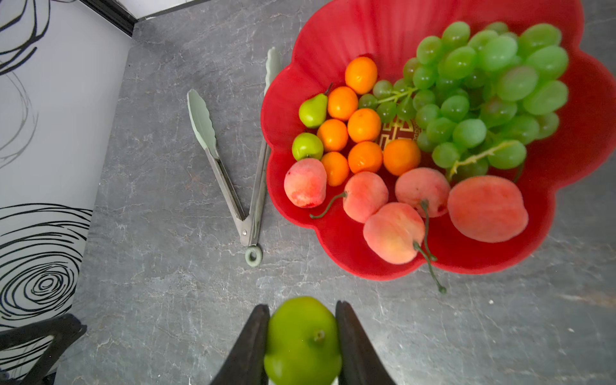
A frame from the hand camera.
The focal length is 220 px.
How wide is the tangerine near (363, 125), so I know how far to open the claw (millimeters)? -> 32
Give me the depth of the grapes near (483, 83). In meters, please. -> 0.151
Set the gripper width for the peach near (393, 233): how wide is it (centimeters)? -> 4.0
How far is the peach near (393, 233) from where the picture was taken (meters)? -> 0.152
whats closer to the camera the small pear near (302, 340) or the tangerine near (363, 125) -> small pear
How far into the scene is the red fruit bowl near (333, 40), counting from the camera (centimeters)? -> 22.6
